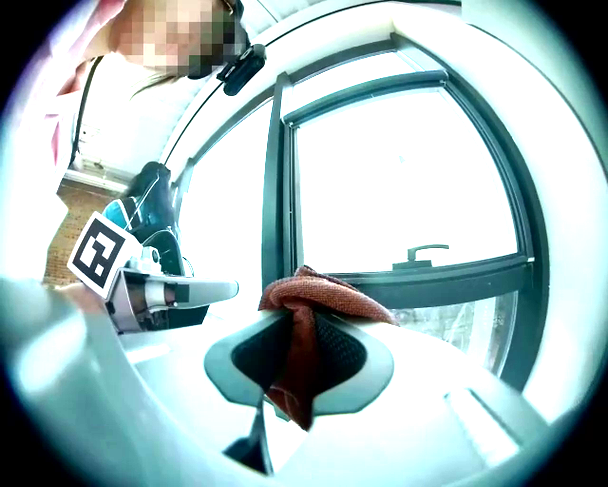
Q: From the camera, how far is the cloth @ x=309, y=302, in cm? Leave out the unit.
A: 9.2
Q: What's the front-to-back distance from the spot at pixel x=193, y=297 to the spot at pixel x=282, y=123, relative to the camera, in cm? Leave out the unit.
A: 49.7
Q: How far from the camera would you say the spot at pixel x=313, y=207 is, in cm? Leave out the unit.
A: 58.5
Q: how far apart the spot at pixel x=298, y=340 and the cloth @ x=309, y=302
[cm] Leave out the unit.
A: 3.3
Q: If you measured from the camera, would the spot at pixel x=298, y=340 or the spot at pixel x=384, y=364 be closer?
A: spot at pixel x=384, y=364
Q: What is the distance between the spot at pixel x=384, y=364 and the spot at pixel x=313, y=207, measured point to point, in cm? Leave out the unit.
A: 57.5
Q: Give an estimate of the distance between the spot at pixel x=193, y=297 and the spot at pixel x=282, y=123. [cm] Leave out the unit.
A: 83.3
